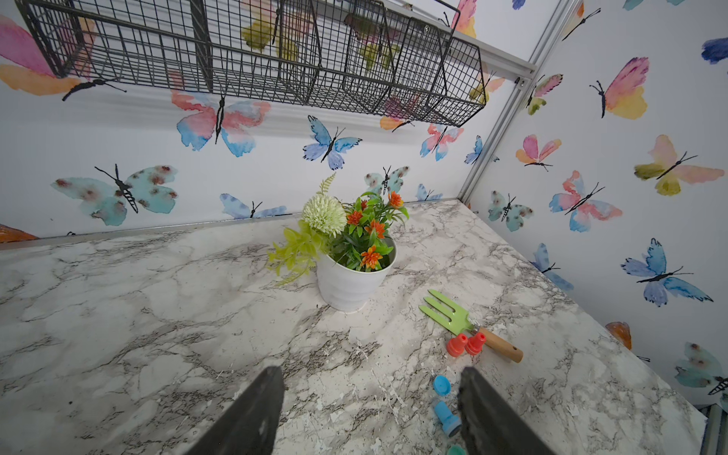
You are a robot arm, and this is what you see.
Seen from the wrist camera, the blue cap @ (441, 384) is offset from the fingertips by 11 cm right.
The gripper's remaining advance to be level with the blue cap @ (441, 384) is 19 cm.
